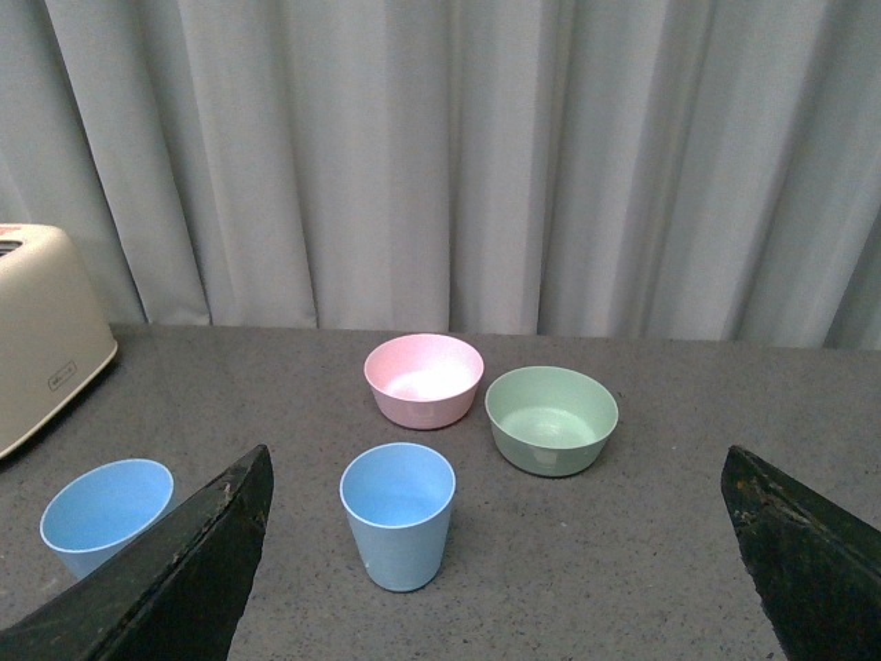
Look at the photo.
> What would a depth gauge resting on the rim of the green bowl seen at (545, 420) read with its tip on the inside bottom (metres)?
0.04
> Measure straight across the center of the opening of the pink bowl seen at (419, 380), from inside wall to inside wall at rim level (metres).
0.12
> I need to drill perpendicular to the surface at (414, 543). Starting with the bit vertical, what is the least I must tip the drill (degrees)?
82
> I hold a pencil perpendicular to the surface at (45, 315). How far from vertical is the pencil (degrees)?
88
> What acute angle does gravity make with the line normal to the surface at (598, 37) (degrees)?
85
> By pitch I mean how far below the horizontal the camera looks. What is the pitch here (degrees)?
30
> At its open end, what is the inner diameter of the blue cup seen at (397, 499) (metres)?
0.07
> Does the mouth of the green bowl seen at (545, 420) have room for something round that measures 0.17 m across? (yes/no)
No.
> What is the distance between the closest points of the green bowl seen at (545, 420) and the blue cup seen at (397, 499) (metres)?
0.09
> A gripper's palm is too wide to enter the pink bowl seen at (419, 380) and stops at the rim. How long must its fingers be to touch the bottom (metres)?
0.04
